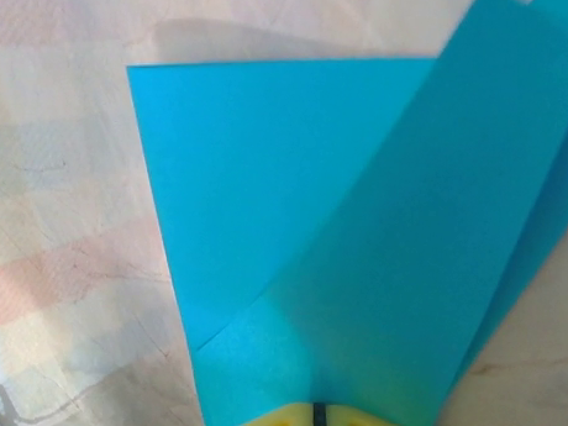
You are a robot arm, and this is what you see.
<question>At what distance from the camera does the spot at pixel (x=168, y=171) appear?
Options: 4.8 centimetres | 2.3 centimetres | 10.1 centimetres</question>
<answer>10.1 centimetres</answer>
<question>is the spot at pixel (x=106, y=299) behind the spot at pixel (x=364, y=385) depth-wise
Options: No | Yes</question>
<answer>Yes</answer>
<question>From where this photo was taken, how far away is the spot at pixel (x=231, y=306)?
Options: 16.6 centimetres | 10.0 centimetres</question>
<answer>10.0 centimetres</answer>
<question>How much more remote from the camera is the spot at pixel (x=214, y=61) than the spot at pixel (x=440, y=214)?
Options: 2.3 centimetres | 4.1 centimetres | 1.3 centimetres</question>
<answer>2.3 centimetres</answer>
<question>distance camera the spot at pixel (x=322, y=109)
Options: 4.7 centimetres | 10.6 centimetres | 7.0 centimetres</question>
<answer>7.0 centimetres</answer>
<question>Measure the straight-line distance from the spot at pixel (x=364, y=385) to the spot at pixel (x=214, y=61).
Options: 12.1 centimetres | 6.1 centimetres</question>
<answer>6.1 centimetres</answer>
